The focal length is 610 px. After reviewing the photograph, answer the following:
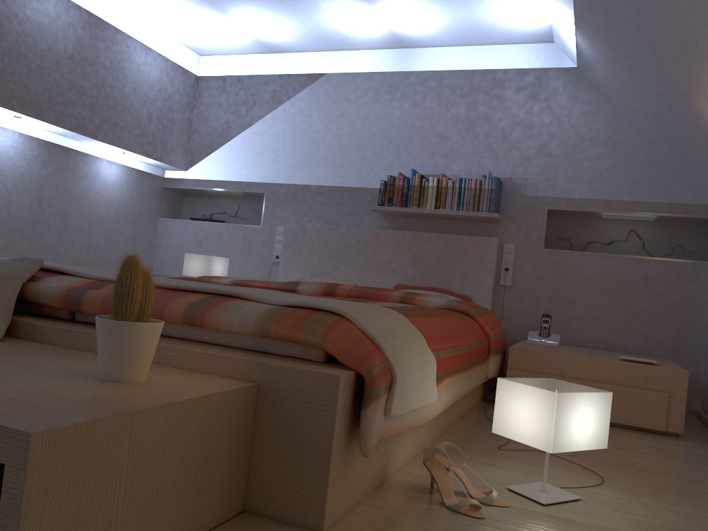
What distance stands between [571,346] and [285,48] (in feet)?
10.3

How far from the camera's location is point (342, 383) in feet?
4.64

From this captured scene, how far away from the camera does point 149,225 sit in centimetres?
524

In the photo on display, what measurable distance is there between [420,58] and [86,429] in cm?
415

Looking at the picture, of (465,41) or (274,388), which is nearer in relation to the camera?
(274,388)

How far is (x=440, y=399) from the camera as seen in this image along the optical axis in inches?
81.2

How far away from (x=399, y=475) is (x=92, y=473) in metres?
1.10

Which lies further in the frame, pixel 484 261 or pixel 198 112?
pixel 198 112

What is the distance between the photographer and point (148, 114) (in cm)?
479

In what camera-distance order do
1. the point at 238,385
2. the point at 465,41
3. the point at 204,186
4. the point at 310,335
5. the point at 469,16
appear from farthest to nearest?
1. the point at 204,186
2. the point at 465,41
3. the point at 469,16
4. the point at 310,335
5. the point at 238,385

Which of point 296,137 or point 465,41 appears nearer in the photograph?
point 465,41

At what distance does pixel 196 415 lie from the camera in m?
1.25

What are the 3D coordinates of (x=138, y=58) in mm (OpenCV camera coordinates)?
(-1626, -1563, 4628)

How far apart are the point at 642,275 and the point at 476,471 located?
248 centimetres

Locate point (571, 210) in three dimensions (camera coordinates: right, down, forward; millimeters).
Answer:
(1465, -370, 4130)

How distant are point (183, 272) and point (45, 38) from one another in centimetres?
178

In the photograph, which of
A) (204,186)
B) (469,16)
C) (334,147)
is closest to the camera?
(469,16)

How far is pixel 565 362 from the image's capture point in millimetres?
3188

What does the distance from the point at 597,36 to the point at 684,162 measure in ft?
3.01

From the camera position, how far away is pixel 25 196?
4.09 meters

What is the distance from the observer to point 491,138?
435cm

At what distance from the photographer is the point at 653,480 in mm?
2160

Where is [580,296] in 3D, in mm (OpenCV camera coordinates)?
(1502, 209, 4067)
